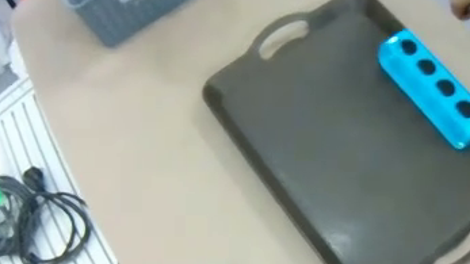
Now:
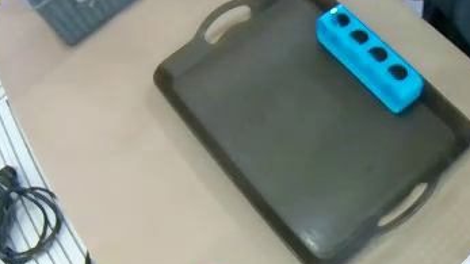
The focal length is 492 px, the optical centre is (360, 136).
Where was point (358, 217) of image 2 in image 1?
[415, 257]
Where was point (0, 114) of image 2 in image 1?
[26, 109]
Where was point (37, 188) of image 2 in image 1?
[65, 194]
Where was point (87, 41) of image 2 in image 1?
[128, 44]
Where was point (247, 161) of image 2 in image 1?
[301, 191]
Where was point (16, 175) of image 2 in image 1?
[43, 177]
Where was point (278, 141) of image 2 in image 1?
[335, 172]
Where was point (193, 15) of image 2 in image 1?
[244, 25]
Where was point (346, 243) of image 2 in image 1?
out of view
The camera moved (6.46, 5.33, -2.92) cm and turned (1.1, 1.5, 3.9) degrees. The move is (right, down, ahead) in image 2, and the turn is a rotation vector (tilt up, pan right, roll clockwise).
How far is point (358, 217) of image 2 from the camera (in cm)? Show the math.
Match in image 1: (415, 257)
Lens distortion: small
With the camera's turn undone = (415, 257) rotated by (-1.1, -1.5, -3.9) degrees = (411, 263)
Disparity in x = 411 − 358 = 53 px
Pixels from centre = 411 − 360 = 51 px
Depth = (focal length × move right − pixels from centre × move ahead) / disparity = (492 × 6.46 − 51 × (-2.92)) / 53 = (3178.32 − (-148.92)) / 53 = 3327.24 / 53 = 62.8 cm
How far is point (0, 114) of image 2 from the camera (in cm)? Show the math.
Match in image 1: (26, 109)
Lens distortion: too large to triangulate
Depth by eye ≈ 82.4 cm
